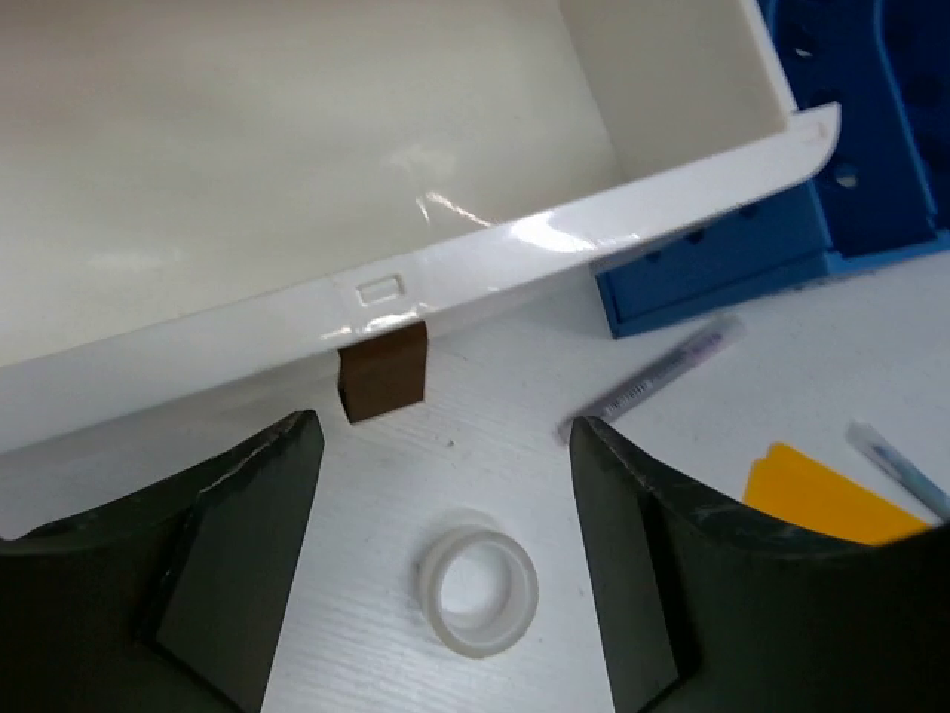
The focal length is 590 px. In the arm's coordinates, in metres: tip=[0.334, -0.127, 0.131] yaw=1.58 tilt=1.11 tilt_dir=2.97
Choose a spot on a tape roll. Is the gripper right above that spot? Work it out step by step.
Tape roll: at (475, 584)
Going straight down, the gripper lands at: (366, 447)
Gap right in the image ≈ 0.050 m
Gap up in the image ≈ -0.060 m
Image right, in the arm's axes = (cos(yaw), sin(yaw)) = (cos(1.58), sin(1.58)) = (-0.009, 1.000)
Image up, in the arm's axes = (-sin(yaw), cos(yaw)) = (-1.000, -0.009)
Move = gap right × image right + gap up × image up = 0.050 × (-0.009, 1.000) + (-0.060) × (-1.000, -0.009) = (0.060, 0.051) m
Goal = tip + move = (0.334, -0.127) + (0.060, 0.051) = (0.394, -0.076) m
Length of the move = √(0.060² + 0.051²) = 0.079 m
Lined up (within 0.02 m)? 0.079 ≥ 0.02, so no
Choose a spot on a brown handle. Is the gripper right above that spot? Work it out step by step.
Brown handle: at (383, 373)
Going straight down, the gripper lands at: (366, 447)
Gap right in the image ≈ -0.018 m (measured in the arm's xy plane; from this camera angle, the point appears right of the landing spot)
Gap up in the image ≈ 0.011 m
Image right, in the arm's axes = (cos(yaw), sin(yaw)) = (cos(1.58), sin(1.58)) = (-0.009, 1.000)
Image up, in the arm's axes = (-sin(yaw), cos(yaw)) = (-1.000, -0.009)
Move = gap right × image right + gap up × image up = -0.018 × (-0.009, 1.000) + 0.011 × (-1.000, -0.009) = (-0.011, -0.018) m
Goal = tip + move = (0.334, -0.127) + (-0.011, -0.018) = (0.323, -0.145) m
Length of the move = √((-0.011)² + (-0.018)²) = 0.021 m
Lined up (within 0.02 m)? 0.021 ≥ 0.02, so no
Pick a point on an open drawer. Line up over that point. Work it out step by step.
Open drawer: at (299, 178)
Going straight down, the gripper lands at: (366, 447)
Gap right in the image ≈ -0.037 m
Gap up in the image ≈ 0.079 m
Image right, in the arm's axes = (cos(yaw), sin(yaw)) = (cos(1.58), sin(1.58)) = (-0.009, 1.000)
Image up, in the arm's axes = (-sin(yaw), cos(yaw)) = (-1.000, -0.009)
Move = gap right × image right + gap up × image up = -0.037 × (-0.009, 1.000) + 0.079 × (-1.000, -0.009) = (-0.079, -0.038) m
Goal = tip + move = (0.334, -0.127) + (-0.079, -0.038) = (0.255, -0.165) m
Length of the move = √((-0.079)² + (-0.038)²) = 0.088 m
Already lined up (within 0.02 m)? 0.088 ≥ 0.02, so no
